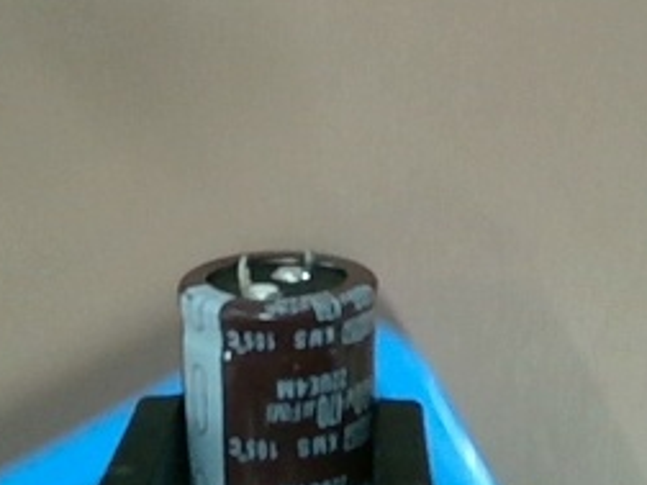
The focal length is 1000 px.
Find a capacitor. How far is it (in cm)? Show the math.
Position in the image: (278, 427)
Opposite edges: (186, 429), (370, 429)
Apparent size = 370 - 186 = 184 px
Real size: about 2.7 cm
Depth = focal length * real size / apparent size = 1000 * 2.7 / 184 = 14.7 cm
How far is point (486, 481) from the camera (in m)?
0.291
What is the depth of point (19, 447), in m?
0.322
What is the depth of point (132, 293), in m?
0.320
